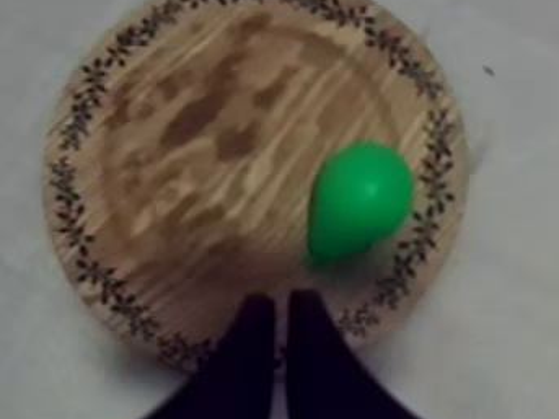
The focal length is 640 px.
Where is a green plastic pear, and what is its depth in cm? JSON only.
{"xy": [360, 196], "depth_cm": 38.0}
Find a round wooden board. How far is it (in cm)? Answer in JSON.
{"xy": [261, 69], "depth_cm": 46.8}
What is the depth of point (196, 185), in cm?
44.1
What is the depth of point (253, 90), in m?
0.46
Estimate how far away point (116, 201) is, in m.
0.44
